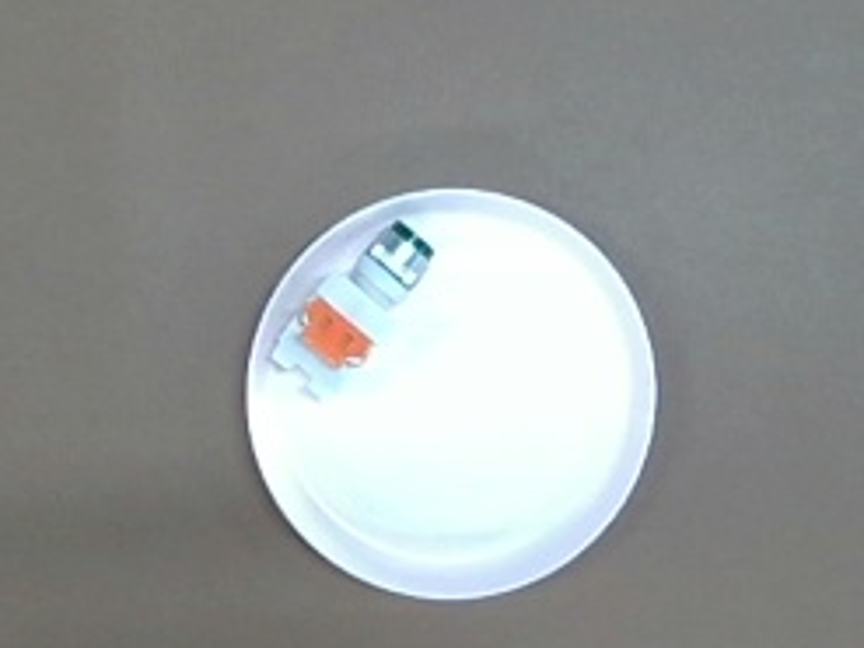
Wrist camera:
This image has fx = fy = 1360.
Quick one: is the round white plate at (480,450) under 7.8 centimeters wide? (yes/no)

no

